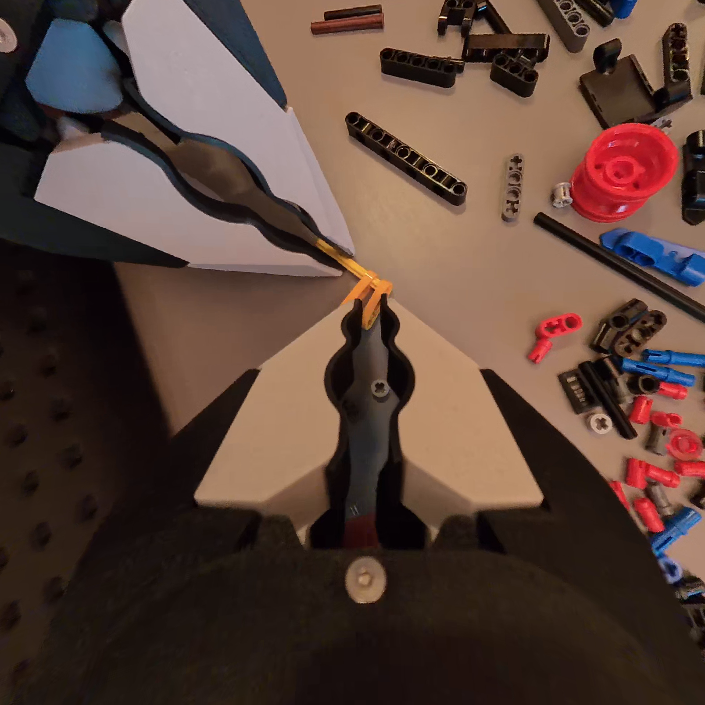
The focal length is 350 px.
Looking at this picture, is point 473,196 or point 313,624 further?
point 473,196

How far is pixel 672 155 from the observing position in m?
0.120

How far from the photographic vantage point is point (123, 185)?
0.331 ft

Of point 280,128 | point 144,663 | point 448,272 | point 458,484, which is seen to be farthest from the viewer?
point 448,272

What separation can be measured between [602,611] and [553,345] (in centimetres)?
11.1

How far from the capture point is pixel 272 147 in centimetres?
11.1

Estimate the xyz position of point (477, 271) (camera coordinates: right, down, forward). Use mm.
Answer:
(55, -36, 150)

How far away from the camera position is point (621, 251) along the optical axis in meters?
0.136

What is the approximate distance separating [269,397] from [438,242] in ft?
0.358

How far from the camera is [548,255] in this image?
5.69 inches

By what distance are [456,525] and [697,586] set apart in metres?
0.122

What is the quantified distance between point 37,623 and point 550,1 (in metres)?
0.341

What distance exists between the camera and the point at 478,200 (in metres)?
0.154

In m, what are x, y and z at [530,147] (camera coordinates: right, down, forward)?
(0.082, -0.094, 0.152)

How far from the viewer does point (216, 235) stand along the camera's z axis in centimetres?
11.9

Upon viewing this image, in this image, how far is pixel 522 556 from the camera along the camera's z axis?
0.056 meters

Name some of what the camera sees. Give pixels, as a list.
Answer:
- small orange clip (373, 302)

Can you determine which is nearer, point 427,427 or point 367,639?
point 367,639
